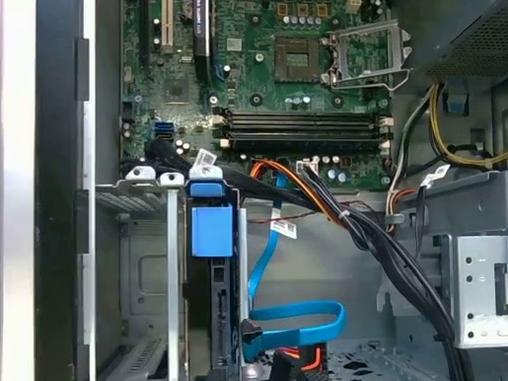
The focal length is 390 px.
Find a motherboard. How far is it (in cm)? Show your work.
Pixel: (234, 76)
Opposite edges: (123, 88), (389, 93)
Size in the image = sqrt((389 - 123)**2 + (93 - 88)**2) = 266 px
True size ~ 24.2 cm
Depth = focal length * true size / size in the image = 390 * 24.2 / 266 = 35.5 cm
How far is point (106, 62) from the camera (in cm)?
28.7
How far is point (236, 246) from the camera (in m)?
0.217
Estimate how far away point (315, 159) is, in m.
0.343
